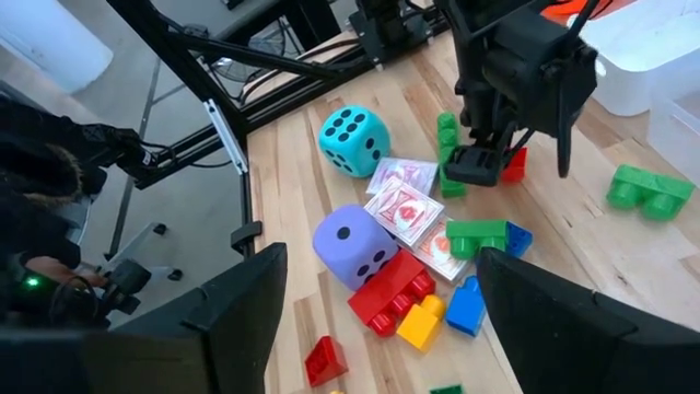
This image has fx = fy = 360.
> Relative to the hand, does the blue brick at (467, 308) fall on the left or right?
Right
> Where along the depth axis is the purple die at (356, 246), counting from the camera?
40.6 cm
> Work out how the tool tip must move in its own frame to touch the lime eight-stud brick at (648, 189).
29.6 cm right, 6.4 cm down, 24.9 cm forward
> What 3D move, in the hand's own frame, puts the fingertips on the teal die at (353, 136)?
0.7 cm left, 3.9 cm down, 40.8 cm forward
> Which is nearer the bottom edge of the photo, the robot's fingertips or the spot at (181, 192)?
The robot's fingertips
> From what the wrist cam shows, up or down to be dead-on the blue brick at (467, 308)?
Down
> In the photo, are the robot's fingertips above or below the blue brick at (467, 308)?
Above
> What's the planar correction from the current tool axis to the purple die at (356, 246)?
0.5 cm left, 13.8 cm down
